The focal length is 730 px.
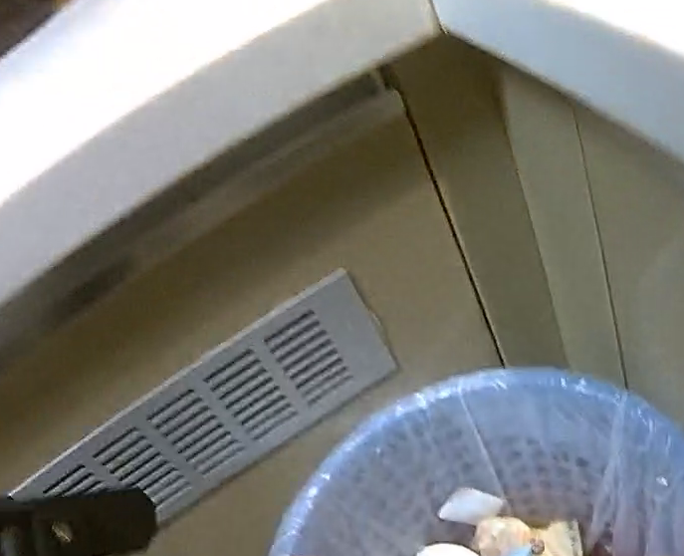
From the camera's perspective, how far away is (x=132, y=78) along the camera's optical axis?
1.005 ft

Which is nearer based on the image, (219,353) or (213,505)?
(219,353)

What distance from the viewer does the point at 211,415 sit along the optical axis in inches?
15.39

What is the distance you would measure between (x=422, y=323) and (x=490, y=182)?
0.088m

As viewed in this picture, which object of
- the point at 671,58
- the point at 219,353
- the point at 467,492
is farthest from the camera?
the point at 467,492

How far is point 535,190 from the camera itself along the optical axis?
1.236 feet

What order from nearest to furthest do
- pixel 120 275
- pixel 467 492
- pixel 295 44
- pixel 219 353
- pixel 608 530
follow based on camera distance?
pixel 295 44 < pixel 120 275 < pixel 219 353 < pixel 608 530 < pixel 467 492

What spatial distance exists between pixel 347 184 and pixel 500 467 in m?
0.215

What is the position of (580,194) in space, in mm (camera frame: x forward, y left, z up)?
(326, -107, 40)

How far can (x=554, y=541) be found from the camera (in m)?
0.453

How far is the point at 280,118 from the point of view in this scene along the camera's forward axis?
0.300 m

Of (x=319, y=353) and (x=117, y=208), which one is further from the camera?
(x=319, y=353)

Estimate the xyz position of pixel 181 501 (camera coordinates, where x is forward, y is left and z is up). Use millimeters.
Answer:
(410, 96, -125)

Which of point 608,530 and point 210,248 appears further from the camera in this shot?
point 608,530

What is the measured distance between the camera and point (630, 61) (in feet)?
0.626

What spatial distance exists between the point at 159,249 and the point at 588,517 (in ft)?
1.010

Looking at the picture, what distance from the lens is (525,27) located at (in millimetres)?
239

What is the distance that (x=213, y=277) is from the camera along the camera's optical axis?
35.2 cm

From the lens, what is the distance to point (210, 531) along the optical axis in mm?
431

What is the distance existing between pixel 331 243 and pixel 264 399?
9.5cm

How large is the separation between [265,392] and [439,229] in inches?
4.98

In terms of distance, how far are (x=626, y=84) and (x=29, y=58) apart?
415 millimetres

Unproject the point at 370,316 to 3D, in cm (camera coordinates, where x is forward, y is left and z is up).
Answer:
(39.9, -1.6, -2.1)
